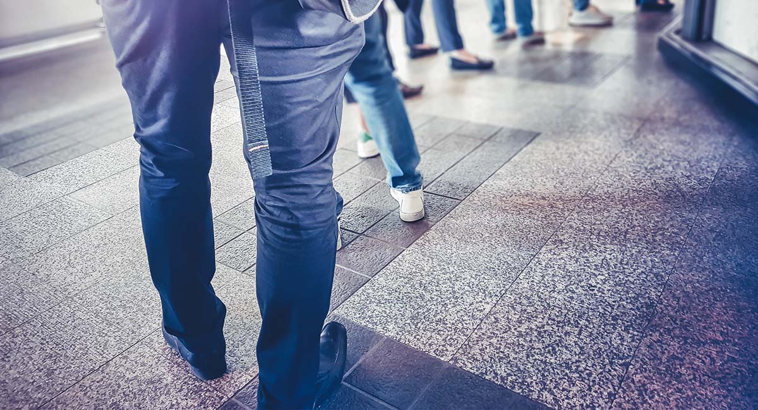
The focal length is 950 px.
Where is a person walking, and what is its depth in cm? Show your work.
Location: (386, 122)
Endpoints: (364, 23), (413, 221)
Size in pixels = sqrt((413 - 364)^2 + (221 - 23)^2) = 204 px
Physical size ≈ 63.4 cm
Depth = focal length * physical size / size in pixels = 950 * 63.4 / 204 = 295.2 cm
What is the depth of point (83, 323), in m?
2.594
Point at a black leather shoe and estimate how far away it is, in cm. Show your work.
Location: (200, 361)
Endpoints: (163, 337), (225, 372)
Size in pixels = sqrt((225 - 163)^2 + (372 - 337)^2) = 71 px
Physical size ≈ 17.7 cm
Depth = focal length * physical size / size in pixels = 950 * 17.7 / 71 = 236.8 cm
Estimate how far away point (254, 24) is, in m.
1.839
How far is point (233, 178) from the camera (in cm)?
239.4
